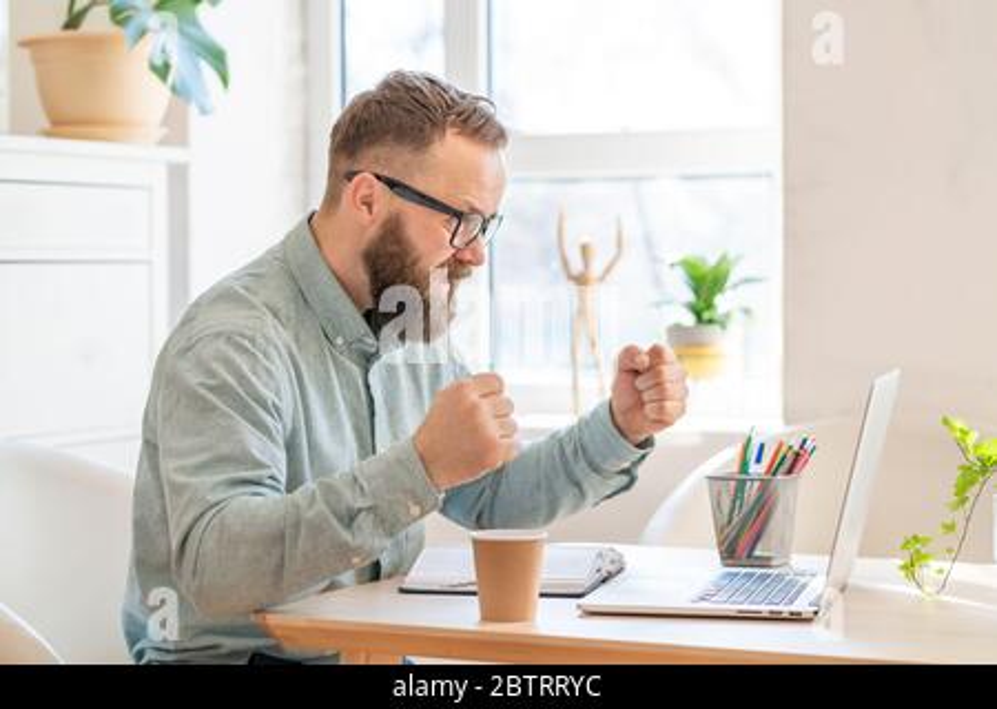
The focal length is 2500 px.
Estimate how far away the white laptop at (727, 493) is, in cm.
254.9
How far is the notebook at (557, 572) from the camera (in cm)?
268.8
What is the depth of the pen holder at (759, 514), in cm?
275.7
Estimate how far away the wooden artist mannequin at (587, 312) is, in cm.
443.5
